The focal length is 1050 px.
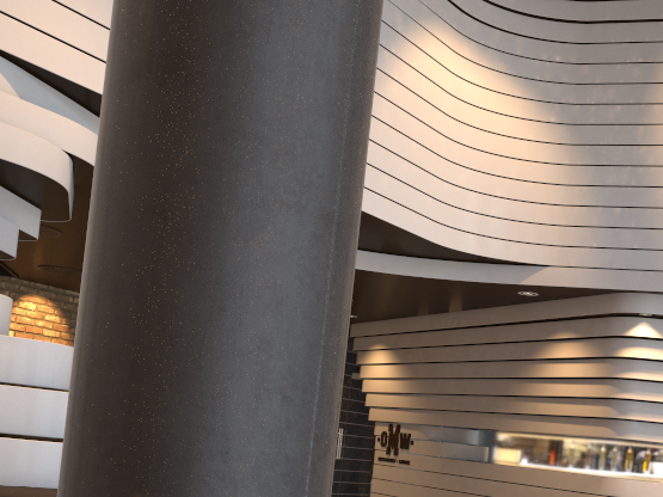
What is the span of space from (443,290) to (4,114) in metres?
5.61

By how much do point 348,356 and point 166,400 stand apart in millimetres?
12825

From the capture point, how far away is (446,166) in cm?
898

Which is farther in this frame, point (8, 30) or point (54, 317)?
point (54, 317)

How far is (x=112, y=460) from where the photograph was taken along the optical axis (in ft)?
4.29

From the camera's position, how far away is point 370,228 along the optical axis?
8.58 metres

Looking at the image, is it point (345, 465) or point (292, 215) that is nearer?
point (292, 215)

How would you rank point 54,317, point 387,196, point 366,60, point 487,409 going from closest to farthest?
1. point 366,60
2. point 387,196
3. point 487,409
4. point 54,317

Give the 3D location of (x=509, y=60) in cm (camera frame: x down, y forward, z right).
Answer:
(-162, 949, 156)

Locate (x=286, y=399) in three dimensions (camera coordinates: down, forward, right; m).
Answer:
(0.19, 1.34, -0.06)

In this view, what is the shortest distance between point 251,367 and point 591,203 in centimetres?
826

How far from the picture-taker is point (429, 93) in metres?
8.77

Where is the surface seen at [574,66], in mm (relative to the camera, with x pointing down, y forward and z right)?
(-1584, 9527, 2137)

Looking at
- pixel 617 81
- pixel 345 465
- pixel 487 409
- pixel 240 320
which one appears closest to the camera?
pixel 240 320

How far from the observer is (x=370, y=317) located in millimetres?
12972

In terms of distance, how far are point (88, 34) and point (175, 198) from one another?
4.72 meters

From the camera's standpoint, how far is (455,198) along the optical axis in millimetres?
9054

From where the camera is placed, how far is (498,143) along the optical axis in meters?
9.35

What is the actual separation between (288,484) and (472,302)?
31.4ft

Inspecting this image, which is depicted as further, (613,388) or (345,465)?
(345,465)

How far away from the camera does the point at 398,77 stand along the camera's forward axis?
8.38 meters

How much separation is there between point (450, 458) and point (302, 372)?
37.2ft

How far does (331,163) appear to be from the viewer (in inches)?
55.9
